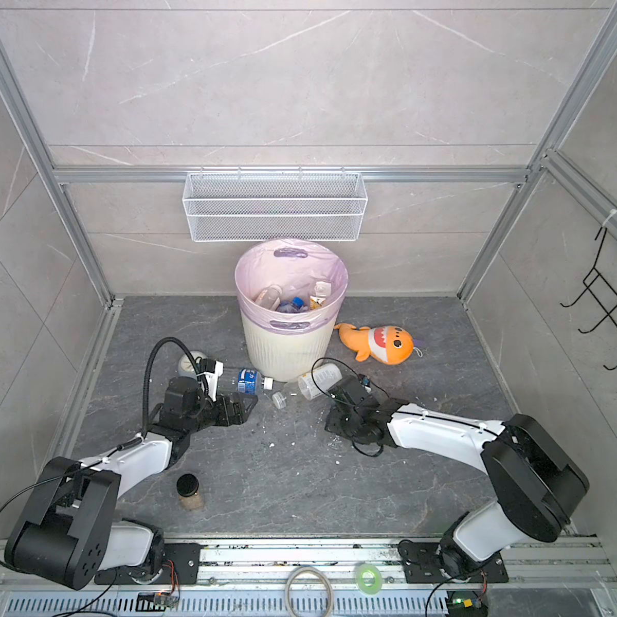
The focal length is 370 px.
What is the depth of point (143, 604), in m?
0.738
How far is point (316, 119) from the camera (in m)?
0.845
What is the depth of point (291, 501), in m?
0.834
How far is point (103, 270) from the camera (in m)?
1.185
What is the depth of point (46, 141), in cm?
88.1
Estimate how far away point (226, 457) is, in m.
0.893
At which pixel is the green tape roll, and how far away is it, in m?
(374, 588), 0.722 m
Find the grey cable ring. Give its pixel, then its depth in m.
(287, 592), 0.711 m
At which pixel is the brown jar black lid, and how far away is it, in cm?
(187, 487), 75.8 cm
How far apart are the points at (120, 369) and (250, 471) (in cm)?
47.0
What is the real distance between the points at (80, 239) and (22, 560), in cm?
85.1
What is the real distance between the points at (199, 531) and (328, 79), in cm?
99.0
